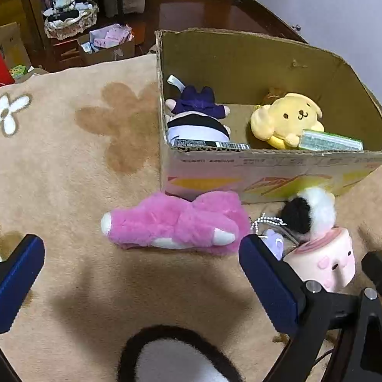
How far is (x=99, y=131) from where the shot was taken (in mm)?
258

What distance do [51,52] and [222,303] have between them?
1.228 m

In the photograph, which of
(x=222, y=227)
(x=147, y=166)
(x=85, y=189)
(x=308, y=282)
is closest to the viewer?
(x=308, y=282)

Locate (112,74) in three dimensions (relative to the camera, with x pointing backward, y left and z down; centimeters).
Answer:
(-30.2, 10.9, -16.9)

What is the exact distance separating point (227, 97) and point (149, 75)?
0.393 ft

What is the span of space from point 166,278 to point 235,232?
85mm

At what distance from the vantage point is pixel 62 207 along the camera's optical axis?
21.6 centimetres

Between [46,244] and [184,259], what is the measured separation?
0.135 m

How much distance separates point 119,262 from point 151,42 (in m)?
1.177

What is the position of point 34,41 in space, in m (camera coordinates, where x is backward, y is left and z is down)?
(-0.847, 0.782, -0.778)

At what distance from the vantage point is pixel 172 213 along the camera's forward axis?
0.171m

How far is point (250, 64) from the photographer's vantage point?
241 millimetres

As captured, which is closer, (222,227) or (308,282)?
(308,282)

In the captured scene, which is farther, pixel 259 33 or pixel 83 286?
pixel 259 33

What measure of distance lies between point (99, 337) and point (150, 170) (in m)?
0.178

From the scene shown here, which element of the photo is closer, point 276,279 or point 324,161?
point 276,279

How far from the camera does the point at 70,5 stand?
2.447 ft

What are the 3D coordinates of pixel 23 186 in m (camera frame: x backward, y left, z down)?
(-0.217, 0.184, -0.002)

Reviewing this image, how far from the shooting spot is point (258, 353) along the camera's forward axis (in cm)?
19.0

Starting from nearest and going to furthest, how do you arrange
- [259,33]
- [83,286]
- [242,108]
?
[83,286] → [242,108] → [259,33]

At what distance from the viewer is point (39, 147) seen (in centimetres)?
23.8

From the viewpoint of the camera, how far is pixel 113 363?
0.167 metres

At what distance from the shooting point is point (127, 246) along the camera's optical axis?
0.210 metres
